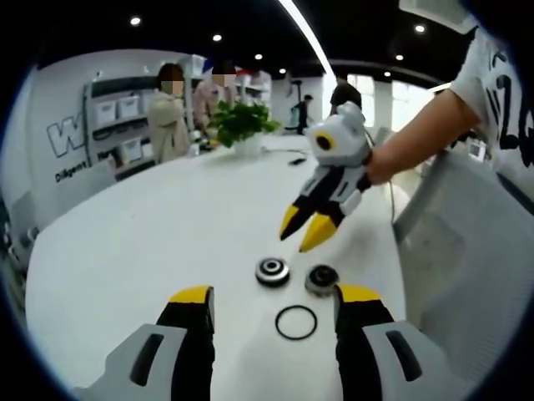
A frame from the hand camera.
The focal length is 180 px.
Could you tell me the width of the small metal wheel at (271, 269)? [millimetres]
Approximately 41 millimetres.
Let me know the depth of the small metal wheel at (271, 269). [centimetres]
Approximately 20.7 centimetres.
